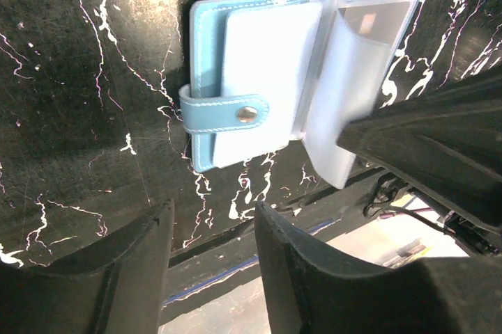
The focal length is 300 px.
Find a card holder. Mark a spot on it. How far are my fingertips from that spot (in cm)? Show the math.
Where the fingertips would meet: at (212, 205), depth ≈ 14.9 cm
Card holder: at (252, 109), depth ≈ 16.1 cm
Forward = object depth - fingertip depth = 16.1 - 14.9 = 1.2 cm
Right of the fingertips ≈ 2.1 cm
Down from the fingertips ≈ -5.0 cm
Straight-line distance = √(forward² + right² + down²) = √(1.2² + 2.1² + (-5.0)²) = 5.6 cm
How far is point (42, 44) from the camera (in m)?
0.12
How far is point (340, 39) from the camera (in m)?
0.15
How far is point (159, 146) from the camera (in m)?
0.18
